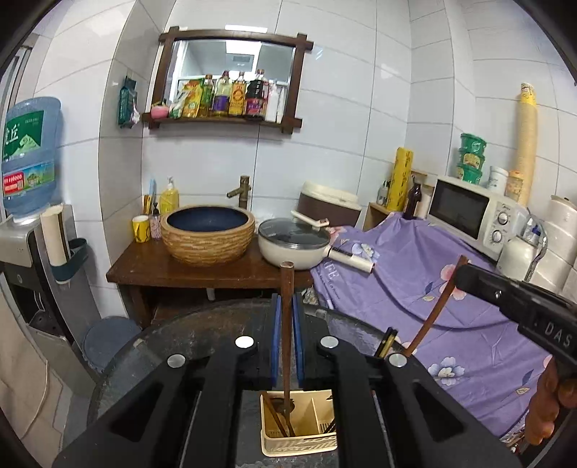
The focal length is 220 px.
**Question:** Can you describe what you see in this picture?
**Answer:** A robot gripper reaches into a white-tiled kitchen area with a wooden bench holding a basin and a lidded pan, a shelf of bottles on the wall, a water dispenser on the left and a microwave on the right.

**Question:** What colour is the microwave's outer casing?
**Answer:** The microwave's casing is white.

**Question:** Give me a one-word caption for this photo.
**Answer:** Kitchen

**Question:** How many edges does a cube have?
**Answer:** Twelve edges

**Question:** Am I right that the basin at (207, 234) is closer to the camera than the spot at (249, 102), or not? (Y/N)
**Answer:** Y.

**Question:** how far away is the pot at (294, 245) from the camera in this shot
Give it in inches. A rough figure will do.
**Answer:** Roughly 31 inches.

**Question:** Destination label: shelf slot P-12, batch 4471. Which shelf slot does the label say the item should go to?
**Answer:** Slot P-12

**Question:** Which one is more in the foreground, the microwave at (472, 212) or the spot at (234, 364)?
**Answer:** The spot at (234, 364).

